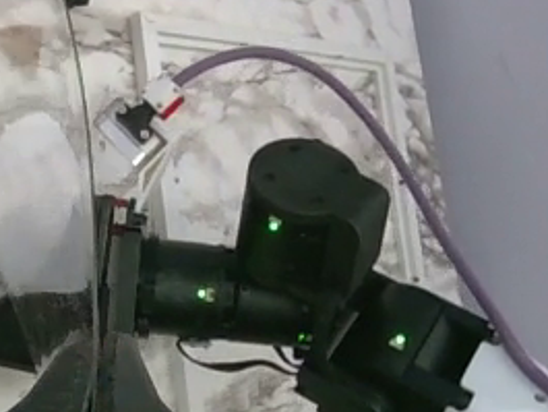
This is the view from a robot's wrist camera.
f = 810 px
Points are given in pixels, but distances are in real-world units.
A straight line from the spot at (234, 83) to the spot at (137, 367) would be 61.5 centimetres long.
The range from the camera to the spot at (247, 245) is 43.5 centimetres.
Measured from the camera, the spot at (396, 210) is 87.4 centimetres away.
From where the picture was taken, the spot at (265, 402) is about 68.8 centimetres away.
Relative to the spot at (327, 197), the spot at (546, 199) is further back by 49.4 centimetres.
